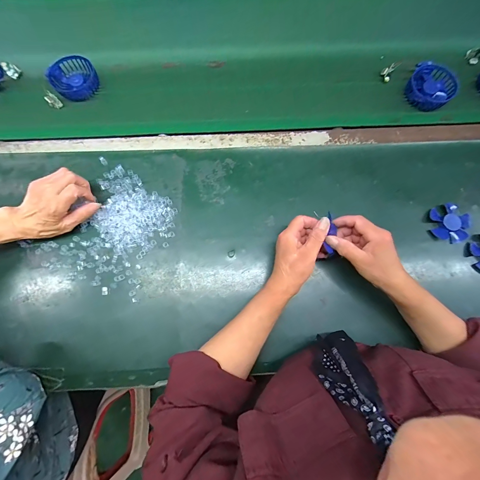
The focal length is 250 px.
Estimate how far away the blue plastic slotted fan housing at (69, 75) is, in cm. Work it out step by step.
Opposite edges: (46, 77), (98, 77)
Physical span ≈ 11.0 cm
Apparent span = 98 − 46 = 52 px
Distance from the camera = focal length × physical span / apparent span = 250 × 11.0 / 52 = 52.9 cm
